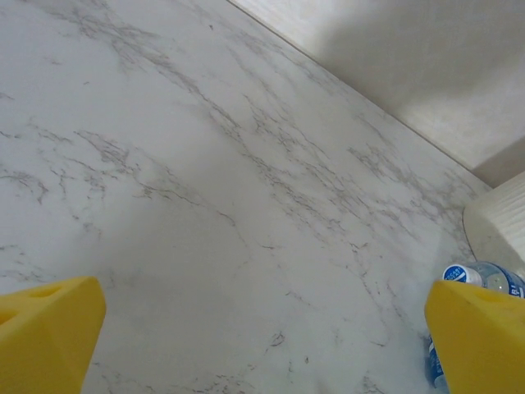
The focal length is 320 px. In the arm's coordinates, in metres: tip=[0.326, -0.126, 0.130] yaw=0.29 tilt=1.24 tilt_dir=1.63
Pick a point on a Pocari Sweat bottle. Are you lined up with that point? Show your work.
Pocari Sweat bottle: at (484, 274)
Spot straight below the gripper: (146, 360)
Offset right in the picture ≈ 0.321 m
Offset up in the picture ≈ 0.109 m
Picture right, in the arm's axes = (cos(yaw), sin(yaw)) = (cos(0.29), sin(0.29)) = (0.958, 0.286)
Picture up, in the arm's axes = (-sin(yaw), cos(yaw)) = (-0.286, 0.958)
Move = offset right × picture right + offset up × picture up = 0.321 × (0.958, 0.286) + 0.109 × (-0.286, 0.958) = (0.276, 0.196) m
Target = tip + move = (0.326, -0.126) + (0.276, 0.196) = (0.602, 0.070) m
Length of the move = √(0.276² + 0.196²) = 0.339 m
Lined up (within 0.02 m)? 0.339 ≥ 0.02, so no
